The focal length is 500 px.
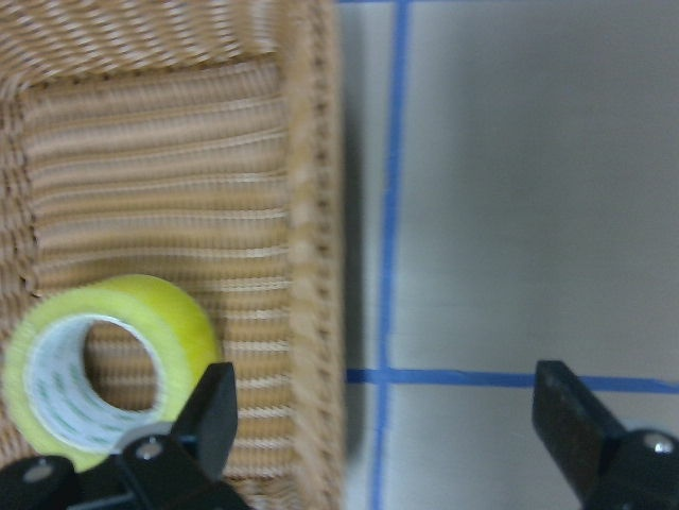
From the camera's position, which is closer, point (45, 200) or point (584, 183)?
point (584, 183)

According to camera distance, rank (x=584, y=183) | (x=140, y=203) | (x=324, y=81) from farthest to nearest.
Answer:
(x=140, y=203) > (x=584, y=183) > (x=324, y=81)

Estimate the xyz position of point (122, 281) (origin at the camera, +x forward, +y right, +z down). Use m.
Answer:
(0.296, -0.135, 0.017)

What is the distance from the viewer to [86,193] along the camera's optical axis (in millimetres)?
323

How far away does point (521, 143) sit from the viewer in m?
0.301

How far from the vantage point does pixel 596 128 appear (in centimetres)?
29.7

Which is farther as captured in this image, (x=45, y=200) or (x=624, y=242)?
(x=45, y=200)

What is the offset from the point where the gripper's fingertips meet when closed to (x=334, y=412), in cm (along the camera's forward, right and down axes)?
(10.6, -1.9, 4.7)

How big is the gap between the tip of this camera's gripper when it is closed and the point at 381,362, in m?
0.170

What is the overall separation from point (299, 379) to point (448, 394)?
0.100 metres

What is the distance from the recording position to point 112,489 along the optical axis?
0.306ft

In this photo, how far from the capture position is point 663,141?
0.966 ft

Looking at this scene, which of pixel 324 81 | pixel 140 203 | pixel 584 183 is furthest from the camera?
pixel 140 203

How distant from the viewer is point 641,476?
89 mm

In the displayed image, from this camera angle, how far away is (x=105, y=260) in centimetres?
32.9

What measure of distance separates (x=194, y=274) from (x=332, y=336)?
0.381ft

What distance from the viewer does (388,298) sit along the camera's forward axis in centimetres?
32.0

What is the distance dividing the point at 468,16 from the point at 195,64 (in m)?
0.168

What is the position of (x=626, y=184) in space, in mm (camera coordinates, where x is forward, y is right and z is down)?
(299, 168, -42)

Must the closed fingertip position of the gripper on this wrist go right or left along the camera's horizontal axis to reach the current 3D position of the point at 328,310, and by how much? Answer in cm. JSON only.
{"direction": "left", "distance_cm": 2.2}

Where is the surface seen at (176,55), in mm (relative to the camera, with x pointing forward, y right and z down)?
(300, -104, -120)

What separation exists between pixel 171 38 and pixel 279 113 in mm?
74

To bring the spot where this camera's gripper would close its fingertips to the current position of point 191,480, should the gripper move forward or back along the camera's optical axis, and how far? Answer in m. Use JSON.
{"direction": "back", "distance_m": 0.073}

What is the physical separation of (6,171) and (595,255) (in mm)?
378

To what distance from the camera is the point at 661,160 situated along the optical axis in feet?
0.971

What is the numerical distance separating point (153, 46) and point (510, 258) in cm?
25.1

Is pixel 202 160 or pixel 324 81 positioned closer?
pixel 324 81
